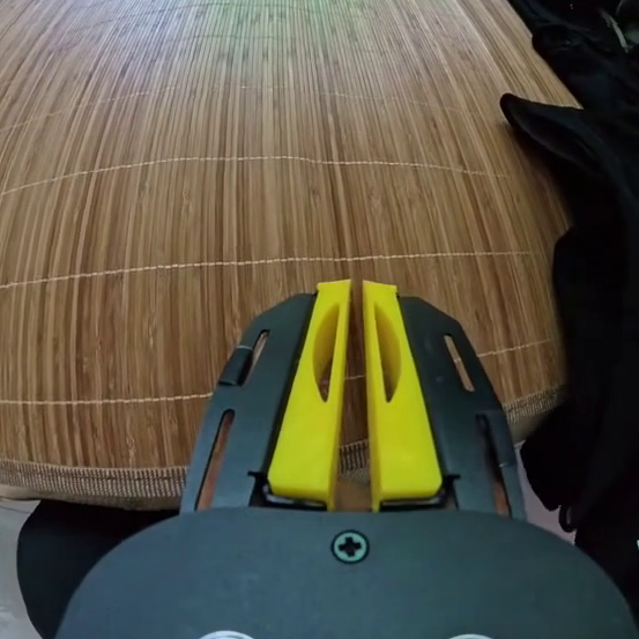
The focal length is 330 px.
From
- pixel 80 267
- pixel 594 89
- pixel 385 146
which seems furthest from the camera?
pixel 594 89

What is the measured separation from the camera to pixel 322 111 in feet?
0.756

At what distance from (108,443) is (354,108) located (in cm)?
30.0

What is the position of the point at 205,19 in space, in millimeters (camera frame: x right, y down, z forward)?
(-126, -298, 232)

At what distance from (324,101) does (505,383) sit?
10.40 inches

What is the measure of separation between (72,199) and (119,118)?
7.6cm

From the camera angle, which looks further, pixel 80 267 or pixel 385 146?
pixel 385 146

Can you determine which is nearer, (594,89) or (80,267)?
(80,267)

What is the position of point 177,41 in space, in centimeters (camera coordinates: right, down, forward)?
(-14.2, -25.6, 22.2)

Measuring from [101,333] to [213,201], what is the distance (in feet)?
0.354

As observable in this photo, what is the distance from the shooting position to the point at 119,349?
0.173 metres

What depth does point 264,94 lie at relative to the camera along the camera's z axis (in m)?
0.224

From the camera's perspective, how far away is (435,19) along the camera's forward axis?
29.7 centimetres

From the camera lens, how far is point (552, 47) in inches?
12.53

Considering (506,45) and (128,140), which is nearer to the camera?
(128,140)

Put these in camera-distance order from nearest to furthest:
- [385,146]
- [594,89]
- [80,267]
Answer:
1. [80,267]
2. [385,146]
3. [594,89]

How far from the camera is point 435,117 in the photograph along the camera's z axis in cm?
25.2

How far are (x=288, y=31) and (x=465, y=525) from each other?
0.380 meters

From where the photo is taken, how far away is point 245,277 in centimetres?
19.4

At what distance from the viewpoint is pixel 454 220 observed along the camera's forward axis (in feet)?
0.757

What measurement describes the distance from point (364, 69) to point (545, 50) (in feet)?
1.239

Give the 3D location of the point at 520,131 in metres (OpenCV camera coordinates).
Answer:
(0.209, -0.197, 0.264)

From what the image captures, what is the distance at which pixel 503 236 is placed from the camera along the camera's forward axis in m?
0.236
